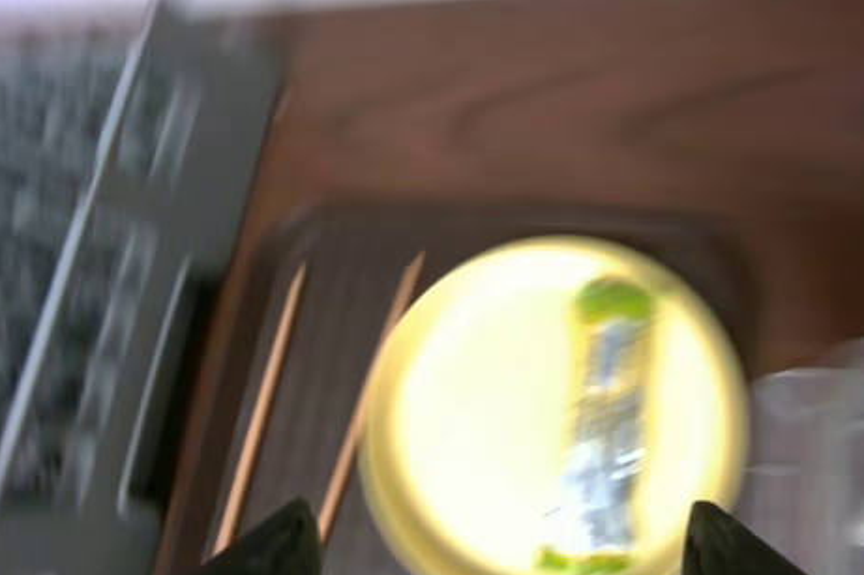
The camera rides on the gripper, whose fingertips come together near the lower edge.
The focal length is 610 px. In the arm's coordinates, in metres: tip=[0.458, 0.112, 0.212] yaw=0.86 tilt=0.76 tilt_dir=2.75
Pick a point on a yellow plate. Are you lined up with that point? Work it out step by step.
Yellow plate: pixel (469, 427)
Where the gripper would land if lowered vertically: (623, 523)
Gap right in the image ≈ -0.079 m
Gap up in the image ≈ 0.048 m
Image right, in the arm's axes = (cos(yaw), sin(yaw)) = (cos(0.86), sin(0.86)) = (0.652, 0.758)
Image up, in the arm's axes = (-sin(yaw), cos(yaw)) = (-0.758, 0.652)
Move = gap right · image right + gap up · image up = -0.079 · (0.652, 0.758) + 0.048 · (-0.758, 0.652) = (-0.088, -0.029) m
Target = tip + move = (0.458, 0.112) + (-0.088, -0.029) = (0.370, 0.083) m
Length of the move = √((-0.088)² + (-0.029)²) = 0.093 m
Lined up (within 0.02 m)? 0.093 ≥ 0.02, so no
